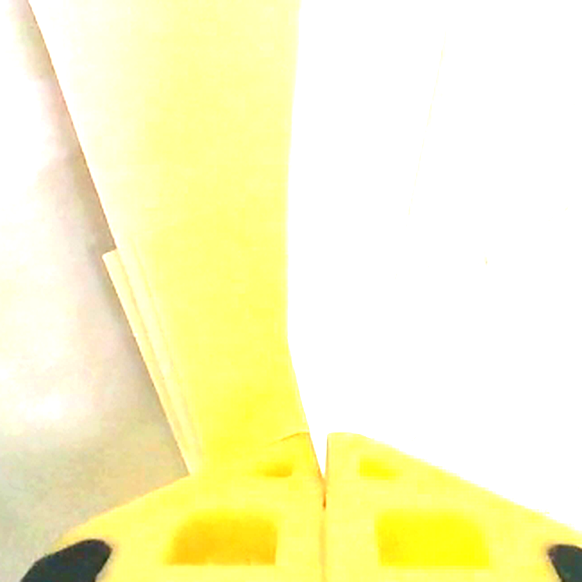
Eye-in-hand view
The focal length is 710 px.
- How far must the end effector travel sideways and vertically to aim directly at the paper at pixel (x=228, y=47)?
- It needs 14mm to the left and 43mm up.
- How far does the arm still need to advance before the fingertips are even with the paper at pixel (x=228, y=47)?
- Approximately 30mm.
